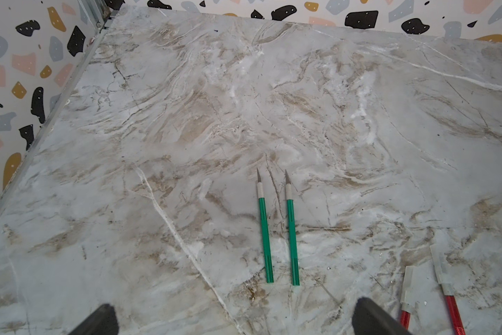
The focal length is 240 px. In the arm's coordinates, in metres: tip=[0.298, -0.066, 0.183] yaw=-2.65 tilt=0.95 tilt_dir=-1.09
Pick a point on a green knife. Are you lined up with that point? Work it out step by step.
Green knife: at (259, 185)
Where the gripper would land if lowered straight down: (229, 313)
Offset right in the picture ~ 0.038 m
Offset up in the picture ~ 0.137 m
Picture right, in the arm's axes = (cos(yaw), sin(yaw)) = (cos(-2.65), sin(-2.65)) = (-0.882, -0.472)
Picture up, in the arm's axes = (-sin(yaw), cos(yaw)) = (0.472, -0.882)
Move = offset right * picture right + offset up * picture up = 0.038 * (-0.882, -0.472) + 0.137 * (0.472, -0.882) = (0.031, -0.139) m
New position = tip + move = (0.298, -0.066) + (0.031, -0.139) = (0.329, -0.205) m
Distance to move = sqrt(0.031**2 + (-0.139)**2) = 0.142 m
Lined up (within 0.02 m)? 0.142 >= 0.02, so no
